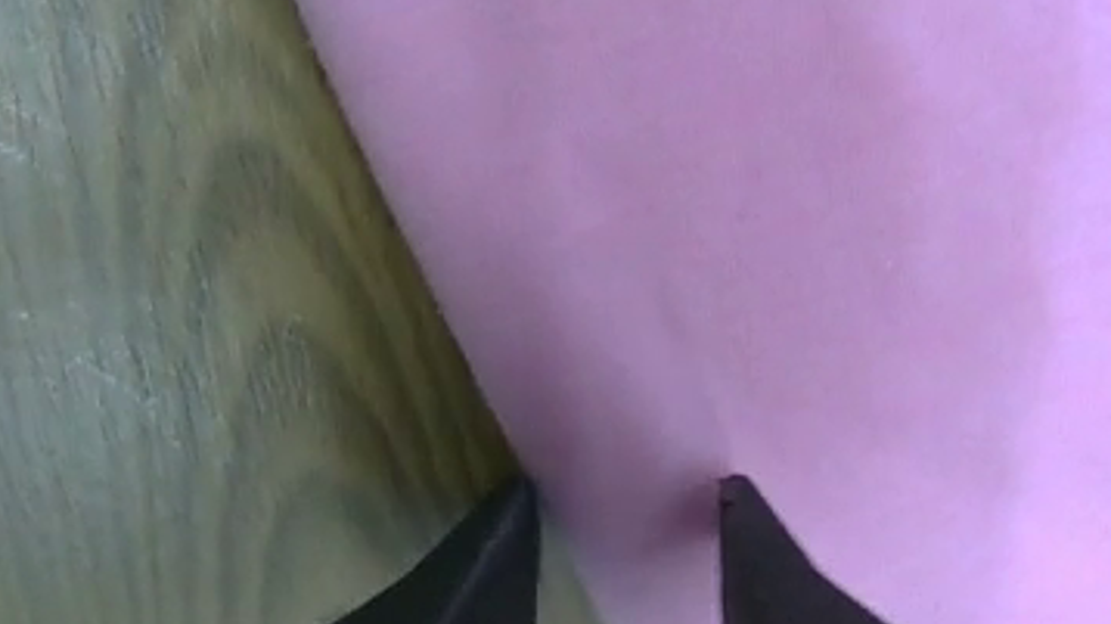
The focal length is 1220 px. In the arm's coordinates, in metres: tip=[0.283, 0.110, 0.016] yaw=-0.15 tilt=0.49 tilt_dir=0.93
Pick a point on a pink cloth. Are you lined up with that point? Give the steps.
Pink cloth: pixel (1010, 72)
Where the gripper would land: (612, 484)
Error right in the picture ≈ 0.048 m
Error up in the picture ≈ 0.049 m
Picture right, in the arm's axes = (cos(yaw), sin(yaw)) = (cos(-0.15), sin(-0.15)) = (0.989, -0.149)
Picture up, in the arm's axes = (-sin(yaw), cos(yaw)) = (0.149, 0.989)
Move = error right · picture right + error up · picture up = 0.048 · (0.989, -0.149) + 0.049 · (0.149, 0.989) = (0.055, 0.041) m
New position = tip + move = (0.283, 0.110) + (0.055, 0.041) = (0.338, 0.151) m
Distance to move = √(0.055² + 0.041²) = 0.069 m
Lined up (within 0.02 m)? 0.069 ≥ 0.02, so no
